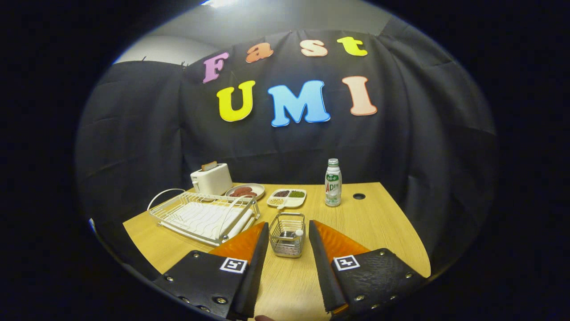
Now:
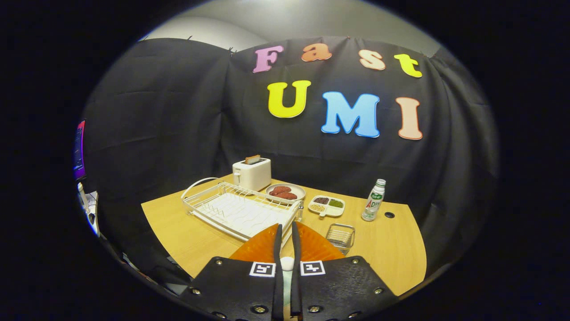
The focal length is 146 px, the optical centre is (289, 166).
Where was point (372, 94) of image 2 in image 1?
[317, 80]
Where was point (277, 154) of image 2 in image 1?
[235, 157]
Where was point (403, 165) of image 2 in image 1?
[365, 143]
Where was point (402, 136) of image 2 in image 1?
[355, 114]
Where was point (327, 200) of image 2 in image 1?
[288, 193]
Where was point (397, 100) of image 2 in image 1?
[343, 80]
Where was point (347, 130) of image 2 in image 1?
[297, 119]
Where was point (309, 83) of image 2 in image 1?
[253, 82]
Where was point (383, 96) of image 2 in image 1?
[329, 80]
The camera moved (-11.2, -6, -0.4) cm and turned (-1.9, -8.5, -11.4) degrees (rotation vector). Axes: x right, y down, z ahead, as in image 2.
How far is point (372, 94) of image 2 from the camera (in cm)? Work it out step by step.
In image 1: (317, 80)
Lens distortion: too large to triangulate
Depth: about 61.4 cm
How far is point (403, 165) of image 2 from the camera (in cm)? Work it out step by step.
In image 1: (365, 143)
Lens distortion: too large to triangulate
Depth: about 64.4 cm
